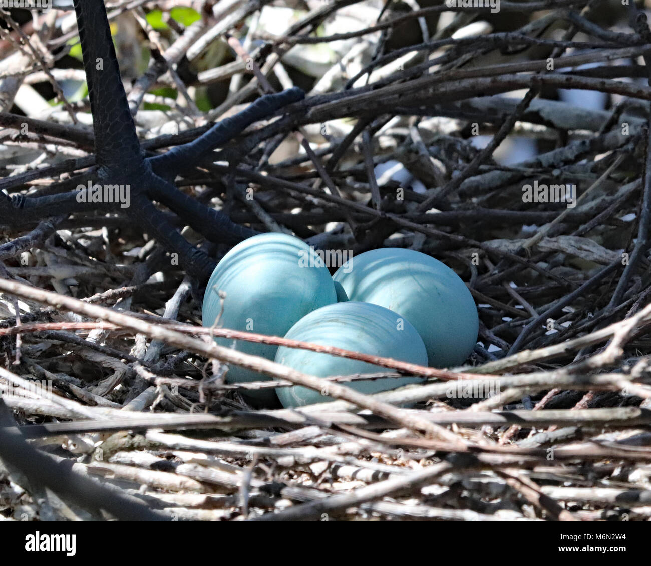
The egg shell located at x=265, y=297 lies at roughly 34.8 cm from the camera.
